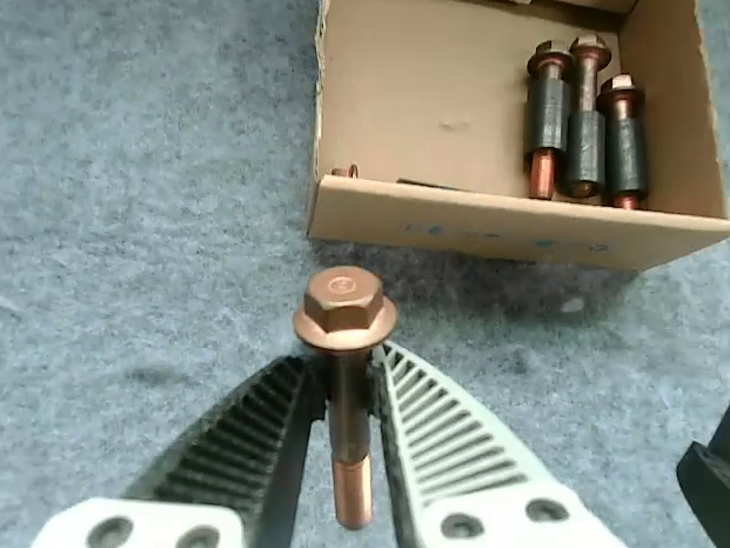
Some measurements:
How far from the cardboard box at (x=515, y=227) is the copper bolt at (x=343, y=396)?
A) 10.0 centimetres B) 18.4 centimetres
A
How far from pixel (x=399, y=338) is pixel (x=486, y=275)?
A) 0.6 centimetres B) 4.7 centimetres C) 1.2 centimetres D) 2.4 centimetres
B
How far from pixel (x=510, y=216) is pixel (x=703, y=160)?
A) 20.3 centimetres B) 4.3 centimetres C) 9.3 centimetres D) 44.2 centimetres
C
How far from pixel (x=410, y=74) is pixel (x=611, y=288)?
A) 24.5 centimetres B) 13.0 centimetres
B
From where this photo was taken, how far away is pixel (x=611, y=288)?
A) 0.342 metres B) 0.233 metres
B
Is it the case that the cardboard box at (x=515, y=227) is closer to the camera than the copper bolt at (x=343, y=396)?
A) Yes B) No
B
